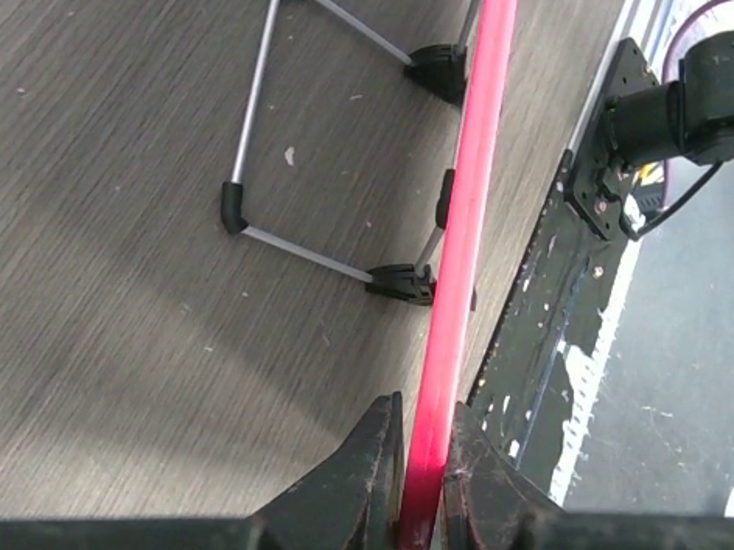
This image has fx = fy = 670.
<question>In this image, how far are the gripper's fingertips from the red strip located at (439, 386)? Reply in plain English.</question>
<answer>Distance from the claw tips to the red strip located at (439, 386) is estimated at 4.4 centimetres.</answer>
